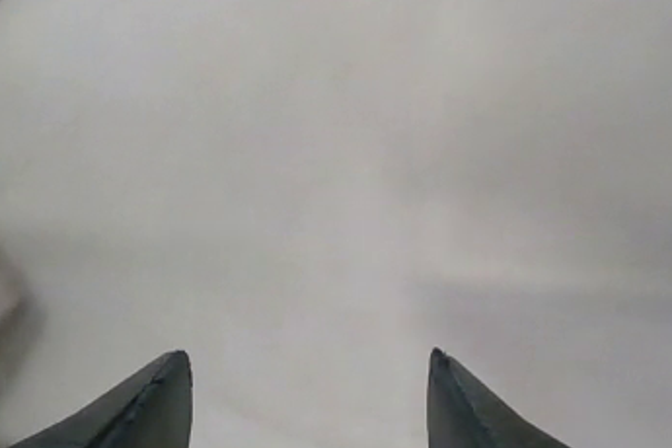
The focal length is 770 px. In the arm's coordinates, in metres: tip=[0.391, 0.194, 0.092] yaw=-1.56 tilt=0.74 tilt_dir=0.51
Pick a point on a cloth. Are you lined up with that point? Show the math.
Cloth: at (561, 106)
Going straight down, the gripper lands at: (424, 284)
Gap right in the image ≈ 0.035 m
Gap up in the image ≈ 0.050 m
Image right, in the arm's axes = (cos(yaw), sin(yaw)) = (cos(-1.56), sin(-1.56)) = (0.011, -1.000)
Image up, in the arm's axes = (-sin(yaw), cos(yaw)) = (1.000, 0.011)
Move = gap right × image right + gap up × image up = 0.035 × (0.011, -1.000) + 0.050 × (1.000, 0.011) = (0.050, -0.034) m
Goal = tip + move = (0.391, 0.194) + (0.050, -0.034) = (0.441, 0.160) m
Distance to move = √(0.050² + (-0.034)²) = 0.060 m
Lined up (within 0.02 m)? 0.060 ≥ 0.02, so no
